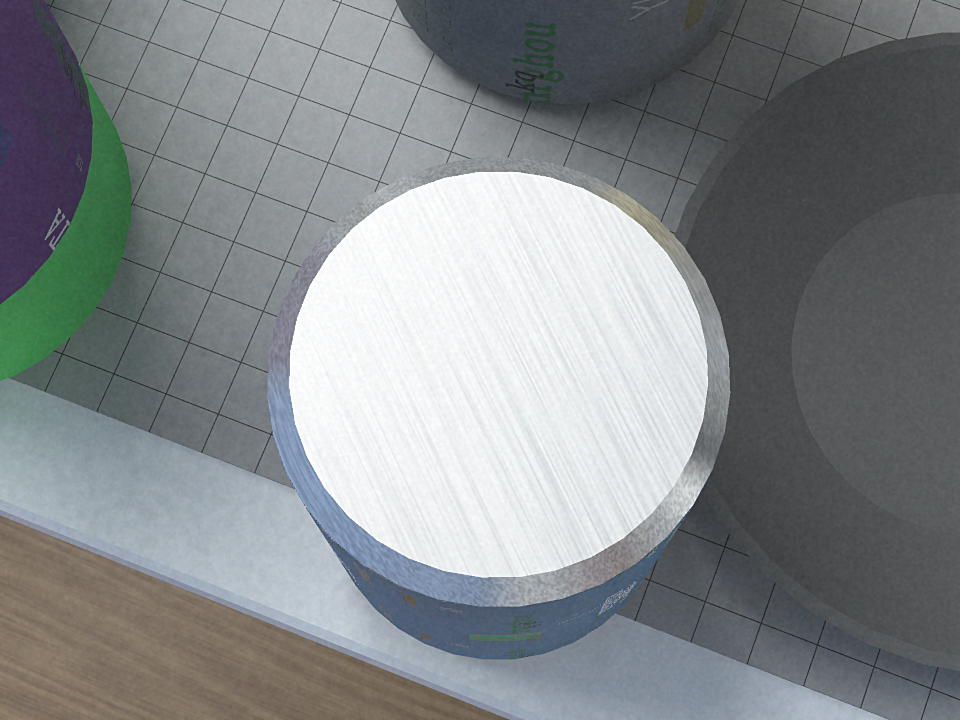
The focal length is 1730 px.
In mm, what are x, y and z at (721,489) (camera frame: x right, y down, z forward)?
(50, 27, 356)

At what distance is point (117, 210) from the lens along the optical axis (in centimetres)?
38.2

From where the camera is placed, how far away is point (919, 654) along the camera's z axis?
0.347 meters

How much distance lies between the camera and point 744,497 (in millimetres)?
359

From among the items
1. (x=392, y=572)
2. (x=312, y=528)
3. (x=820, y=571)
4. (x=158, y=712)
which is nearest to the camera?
(x=392, y=572)

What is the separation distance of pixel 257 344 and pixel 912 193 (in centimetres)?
15.1

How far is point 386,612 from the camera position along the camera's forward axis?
0.343 metres

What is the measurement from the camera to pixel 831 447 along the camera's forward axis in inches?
14.82

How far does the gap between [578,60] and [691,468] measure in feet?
0.431

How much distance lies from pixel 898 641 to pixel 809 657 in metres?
0.026

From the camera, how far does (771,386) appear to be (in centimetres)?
37.6

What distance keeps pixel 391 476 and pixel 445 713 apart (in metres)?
0.946

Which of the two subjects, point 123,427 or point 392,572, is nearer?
point 392,572

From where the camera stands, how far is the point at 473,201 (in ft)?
0.915

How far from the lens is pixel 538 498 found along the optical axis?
0.876ft

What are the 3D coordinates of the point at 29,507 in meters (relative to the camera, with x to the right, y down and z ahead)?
(-0.099, 0.032, 0.380)

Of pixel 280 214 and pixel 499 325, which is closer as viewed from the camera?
pixel 499 325
